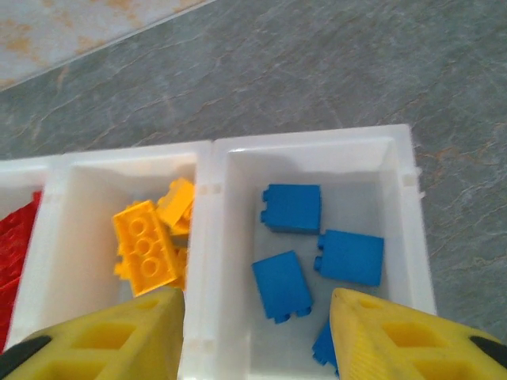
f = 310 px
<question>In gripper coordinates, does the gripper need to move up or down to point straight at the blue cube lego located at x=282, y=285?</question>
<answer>down</answer>
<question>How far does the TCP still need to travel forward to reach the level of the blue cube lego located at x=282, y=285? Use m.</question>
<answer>approximately 0.090 m</answer>
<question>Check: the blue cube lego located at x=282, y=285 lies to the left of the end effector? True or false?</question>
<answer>false</answer>
